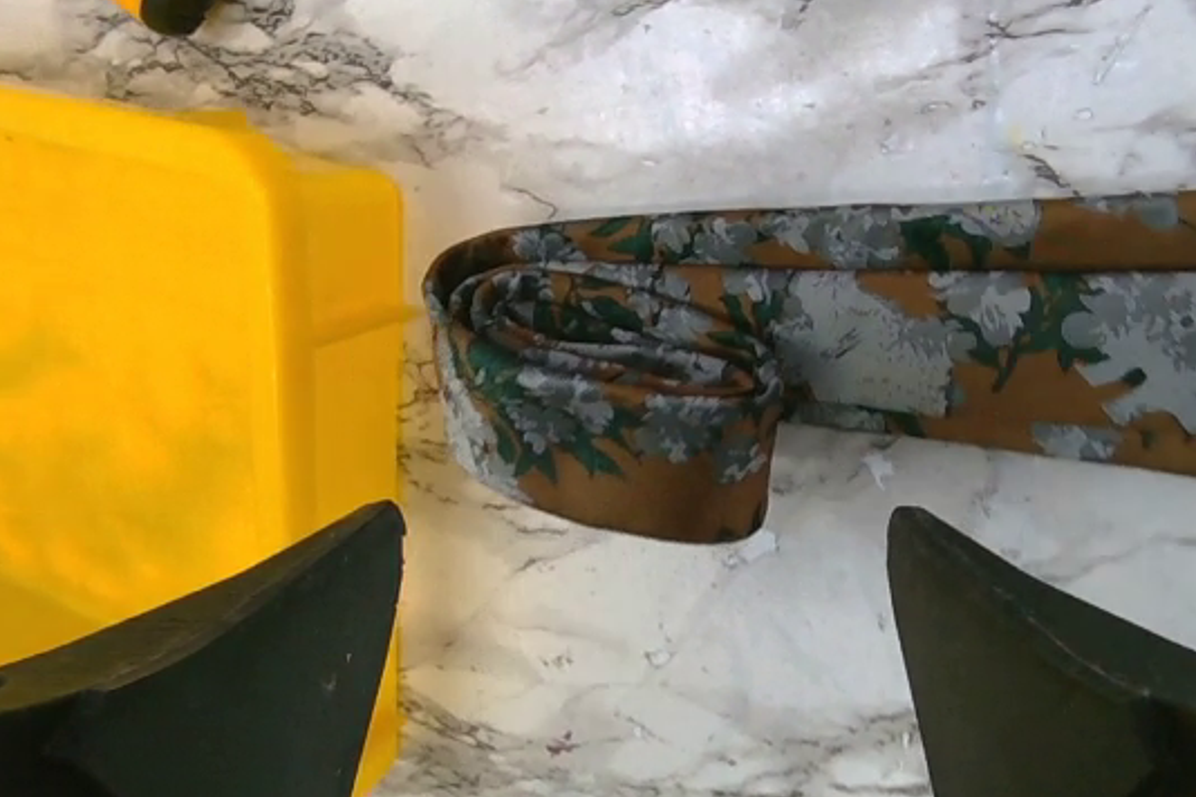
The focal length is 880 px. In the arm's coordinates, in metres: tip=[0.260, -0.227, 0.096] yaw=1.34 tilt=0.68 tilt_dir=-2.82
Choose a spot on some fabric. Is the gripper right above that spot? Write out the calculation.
Fabric: at (1185, 334)
Spot straight below the gripper: (725, 450)
Offset right in the image: about 0.084 m
Offset up in the image: about 0.026 m
Image right, in the arm's axes = (cos(yaw), sin(yaw)) = (cos(1.34), sin(1.34)) = (0.229, 0.973)
Image up, in the arm's axes = (-sin(yaw), cos(yaw)) = (-0.973, 0.229)
Move = offset right * image right + offset up * image up = 0.084 * (0.229, 0.973) + 0.026 * (-0.973, 0.229) = (-0.006, 0.088) m
Goal = tip + move = (0.260, -0.227) + (-0.006, 0.088) = (0.254, -0.139) m
Distance to move = sqrt((-0.006)^2 + 0.088^2) = 0.088 m
Lined up (within 0.02 m)? 0.088 >= 0.02, so no
